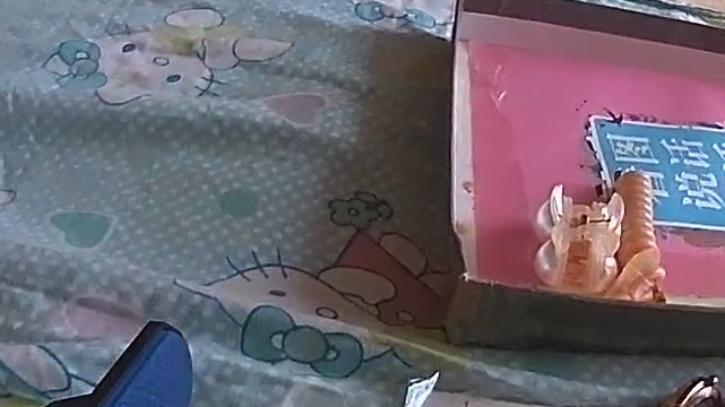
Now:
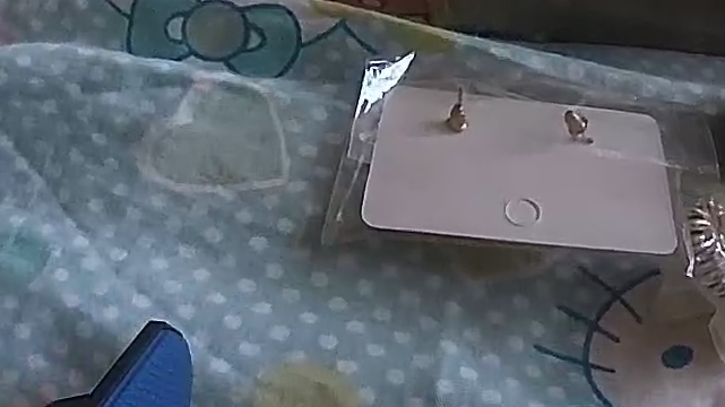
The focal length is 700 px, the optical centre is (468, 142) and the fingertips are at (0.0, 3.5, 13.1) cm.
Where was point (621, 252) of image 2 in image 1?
out of view
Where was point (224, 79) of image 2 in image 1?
[313, 383]
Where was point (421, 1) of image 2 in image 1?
[440, 319]
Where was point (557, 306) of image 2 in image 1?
out of view
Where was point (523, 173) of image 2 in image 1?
out of view
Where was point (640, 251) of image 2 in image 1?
out of view
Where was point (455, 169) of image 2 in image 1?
out of view
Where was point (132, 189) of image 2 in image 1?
out of view
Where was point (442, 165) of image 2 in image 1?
out of view
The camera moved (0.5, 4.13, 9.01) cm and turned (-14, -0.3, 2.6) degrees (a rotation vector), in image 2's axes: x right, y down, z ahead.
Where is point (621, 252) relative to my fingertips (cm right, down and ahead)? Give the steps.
Match in image 1: out of view, so can't triangulate
Depth ≈ 13.6 cm
Right of the camera = (x - centre x) × depth / focal length = (621 - 468) × 13.6 / 700 = 3.0 cm
Down from the camera = (y - centre y) × depth / focal length = (252 - 142) × 13.6 / 700 = 2.1 cm
Offset = (right, down, depth) - fingertips = (3.0, 2.1, 13.6) - (0.0, 3.5, 13.1) = (3.0, -1.4, 0.5) cm
If I closed now, would that point be between the fingertips? maybe
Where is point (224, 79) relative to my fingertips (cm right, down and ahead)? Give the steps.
Match in image 1: (313, 383)
Lens distortion: too large to triangulate
Depth ≈ 14.9 cm
Right of the camera ≈ -5.5 cm
Down from the camera ≈ -1.4 cm
Offset = (right, down, depth) - fingertips = (-5.5, -1.4, 14.9) - (0.0, 3.5, 13.1) = (-5.5, -4.9, 1.8) cm
If I closed now, would that point be between the fingertips? no
